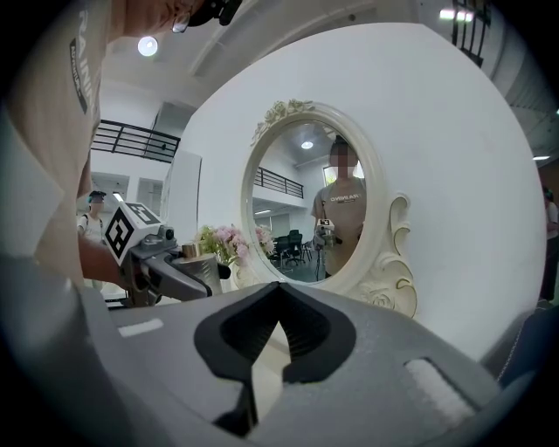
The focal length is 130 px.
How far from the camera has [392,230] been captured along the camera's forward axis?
22.1 cm

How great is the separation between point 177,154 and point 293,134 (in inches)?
44.16

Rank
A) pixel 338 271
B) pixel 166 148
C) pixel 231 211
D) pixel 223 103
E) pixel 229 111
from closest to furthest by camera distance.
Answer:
1. pixel 338 271
2. pixel 231 211
3. pixel 229 111
4. pixel 223 103
5. pixel 166 148

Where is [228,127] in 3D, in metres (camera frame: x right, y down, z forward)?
(-0.348, -0.628, 0.744)

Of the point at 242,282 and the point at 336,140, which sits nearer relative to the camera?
the point at 336,140

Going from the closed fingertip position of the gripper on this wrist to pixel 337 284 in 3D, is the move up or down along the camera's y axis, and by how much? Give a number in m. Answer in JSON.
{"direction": "down", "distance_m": 0.100}

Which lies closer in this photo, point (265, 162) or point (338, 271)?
point (338, 271)

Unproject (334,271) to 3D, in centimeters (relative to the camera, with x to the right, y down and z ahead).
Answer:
(13.8, 13.2, 31.3)

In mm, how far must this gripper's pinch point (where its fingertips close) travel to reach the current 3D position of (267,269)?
383

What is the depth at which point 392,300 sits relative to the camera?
0.201 meters

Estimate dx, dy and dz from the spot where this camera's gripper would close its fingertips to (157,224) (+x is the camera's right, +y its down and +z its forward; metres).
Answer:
(-0.185, -0.046, 0.056)

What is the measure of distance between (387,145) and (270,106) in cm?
51.0

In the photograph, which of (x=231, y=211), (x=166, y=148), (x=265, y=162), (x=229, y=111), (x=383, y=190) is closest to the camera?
(x=383, y=190)

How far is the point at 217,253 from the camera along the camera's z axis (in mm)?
480

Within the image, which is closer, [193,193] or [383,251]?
[383,251]

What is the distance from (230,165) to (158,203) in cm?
427.3

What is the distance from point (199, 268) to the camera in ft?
0.530

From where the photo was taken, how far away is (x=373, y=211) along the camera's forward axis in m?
0.243

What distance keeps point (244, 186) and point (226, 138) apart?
1.579 feet

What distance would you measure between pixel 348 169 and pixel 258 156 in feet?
1.223

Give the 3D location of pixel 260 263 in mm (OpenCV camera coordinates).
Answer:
(-74, 162, 483)

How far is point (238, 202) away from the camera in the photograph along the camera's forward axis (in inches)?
21.36

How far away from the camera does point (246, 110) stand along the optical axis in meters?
0.611

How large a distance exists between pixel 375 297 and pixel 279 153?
1.746 feet

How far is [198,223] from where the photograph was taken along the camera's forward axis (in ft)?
3.330

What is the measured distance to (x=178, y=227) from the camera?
917 mm

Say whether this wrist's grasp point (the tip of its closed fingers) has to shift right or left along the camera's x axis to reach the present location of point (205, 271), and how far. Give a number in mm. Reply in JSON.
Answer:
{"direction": "left", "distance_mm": 99}
